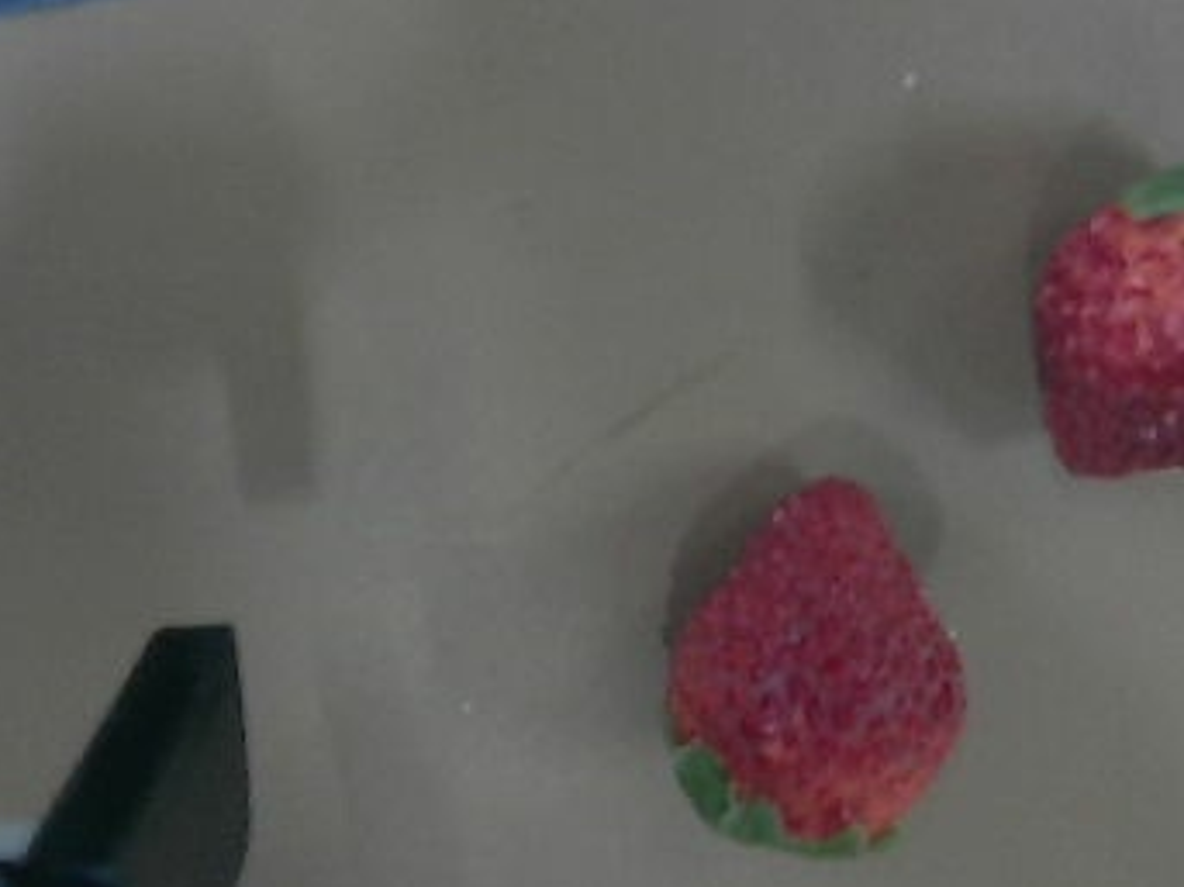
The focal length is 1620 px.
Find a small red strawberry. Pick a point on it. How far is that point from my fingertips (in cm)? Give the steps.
Where the fingertips would meet: at (723, 659), depth ≈ 15.9 cm
Small red strawberry: at (812, 667), depth ≈ 16.6 cm
Forward = object depth − fingertip depth = 16.6 − 15.9 = 0.7 cm
Right of the fingertips ≈ 1.0 cm
Down from the fingertips ≈ 0.2 cm
Distance = √(forward² + right² + down²) = √(0.7² + 1.0² + 0.2²) = 1.2 cm
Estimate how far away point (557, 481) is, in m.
0.177
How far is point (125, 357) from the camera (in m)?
0.159
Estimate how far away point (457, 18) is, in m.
0.155
